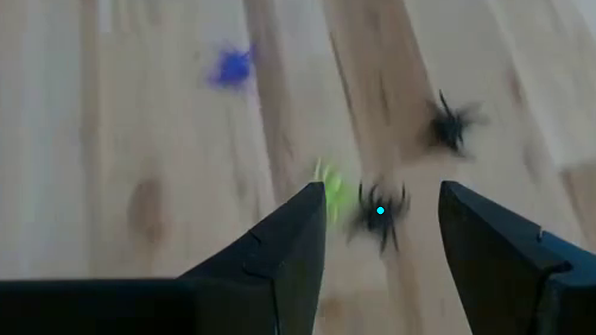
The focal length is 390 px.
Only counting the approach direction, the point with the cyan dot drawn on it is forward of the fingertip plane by 60mm.
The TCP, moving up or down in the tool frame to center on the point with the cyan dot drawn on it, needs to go 42mm down.
